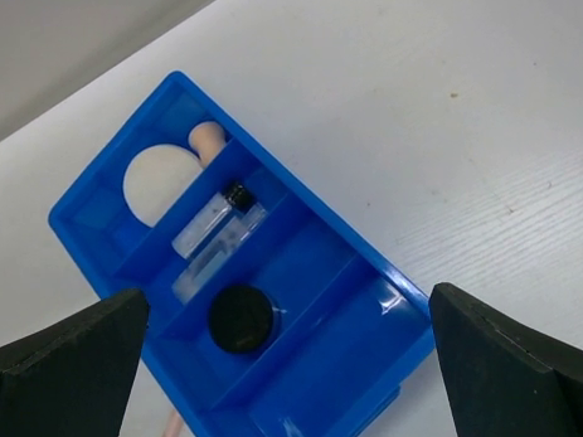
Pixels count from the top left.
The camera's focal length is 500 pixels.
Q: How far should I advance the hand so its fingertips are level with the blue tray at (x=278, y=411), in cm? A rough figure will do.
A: Around 8 centimetres forward.
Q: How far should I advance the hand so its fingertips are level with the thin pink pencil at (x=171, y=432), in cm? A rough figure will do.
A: Around 8 centimetres forward.
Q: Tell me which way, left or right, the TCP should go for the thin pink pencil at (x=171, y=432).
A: The thin pink pencil at (x=171, y=432)? left.
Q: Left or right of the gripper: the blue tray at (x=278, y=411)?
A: I'd say left.
